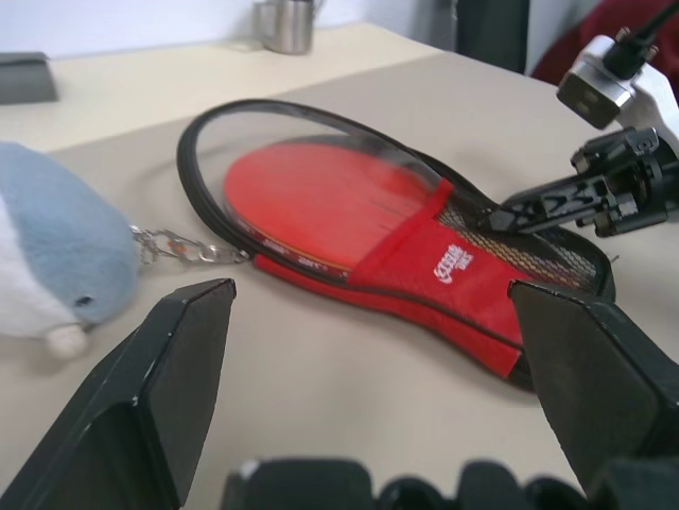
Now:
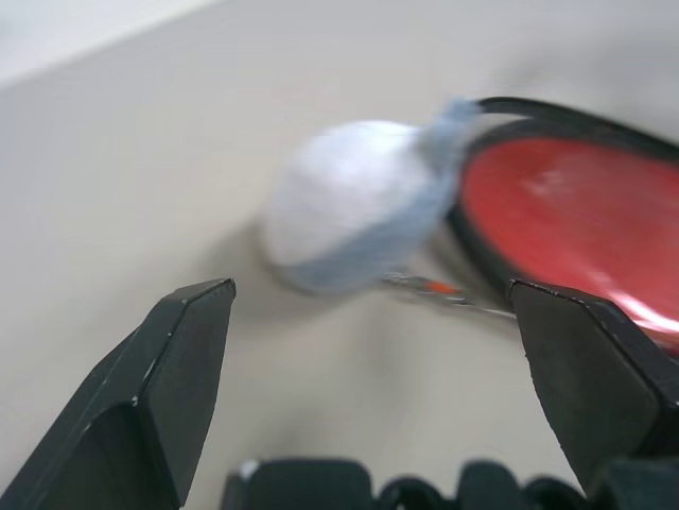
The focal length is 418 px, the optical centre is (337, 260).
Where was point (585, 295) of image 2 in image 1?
on the gripper
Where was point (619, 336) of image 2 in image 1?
on the gripper
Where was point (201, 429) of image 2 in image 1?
on the gripper
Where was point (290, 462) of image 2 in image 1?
on the gripper
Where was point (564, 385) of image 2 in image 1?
on the gripper
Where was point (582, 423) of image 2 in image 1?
on the gripper
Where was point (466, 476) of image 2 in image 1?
on the gripper
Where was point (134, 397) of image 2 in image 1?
on the gripper
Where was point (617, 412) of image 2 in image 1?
on the gripper
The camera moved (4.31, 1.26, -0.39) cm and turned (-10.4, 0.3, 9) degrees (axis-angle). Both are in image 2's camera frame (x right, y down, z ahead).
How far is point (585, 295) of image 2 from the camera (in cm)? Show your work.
In image 1: it moves with the camera, so can't triangulate
Estimated depth ≈ 8.0 cm
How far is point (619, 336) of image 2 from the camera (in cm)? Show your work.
In image 1: it moves with the camera, so can't triangulate
Estimated depth ≈ 6.8 cm
